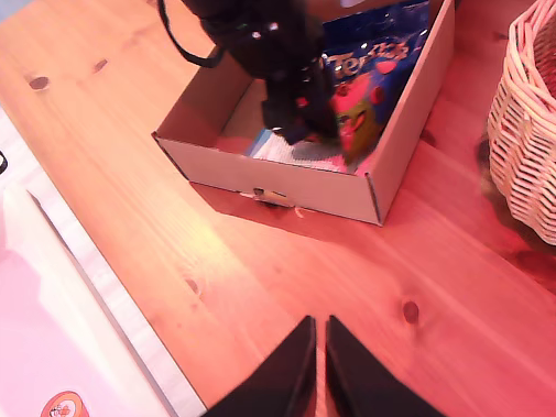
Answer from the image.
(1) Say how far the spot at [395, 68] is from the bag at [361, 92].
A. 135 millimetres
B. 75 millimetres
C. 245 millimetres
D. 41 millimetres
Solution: D. 41 millimetres
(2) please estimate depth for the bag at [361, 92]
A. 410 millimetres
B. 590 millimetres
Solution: A. 410 millimetres
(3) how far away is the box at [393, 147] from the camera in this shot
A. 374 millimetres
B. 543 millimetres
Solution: A. 374 millimetres
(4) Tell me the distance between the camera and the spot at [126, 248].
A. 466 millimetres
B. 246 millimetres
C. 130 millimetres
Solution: A. 466 millimetres
